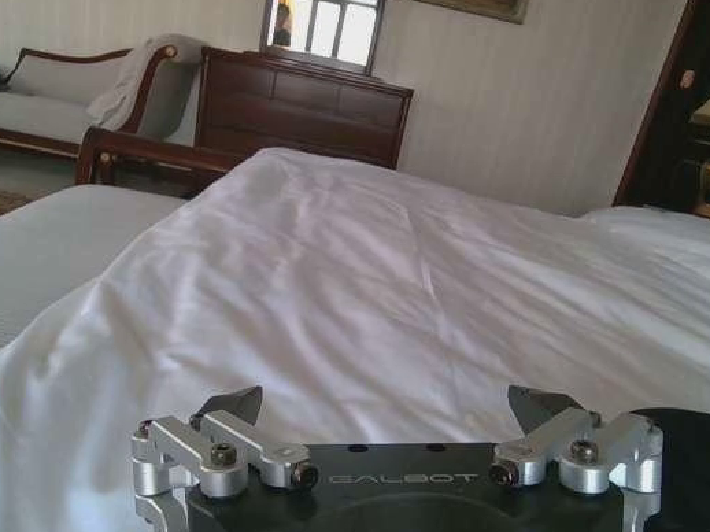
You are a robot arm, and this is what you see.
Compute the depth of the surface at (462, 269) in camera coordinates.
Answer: 34.2 in
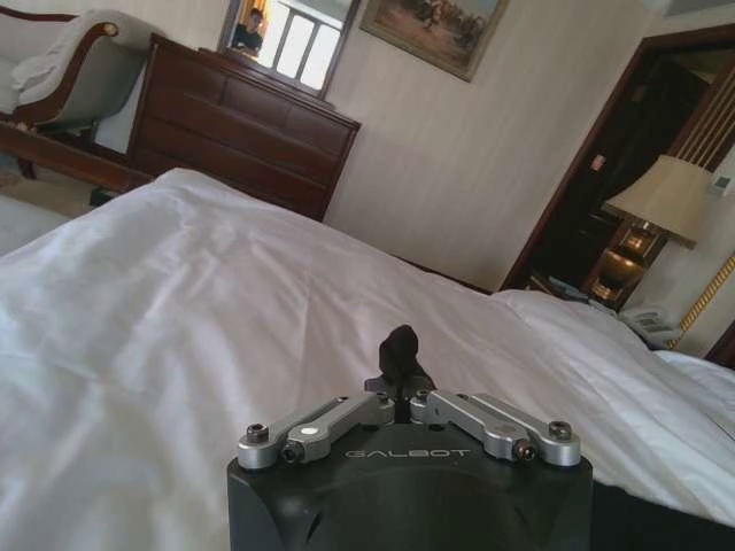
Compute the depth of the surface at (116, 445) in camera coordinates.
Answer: 15.6 in
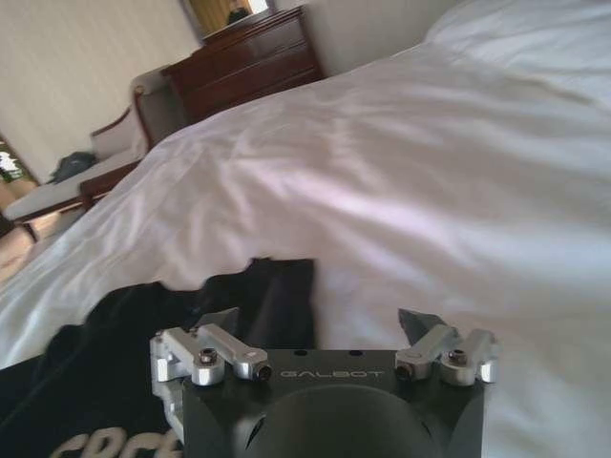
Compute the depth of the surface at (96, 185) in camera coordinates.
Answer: 65.8 in
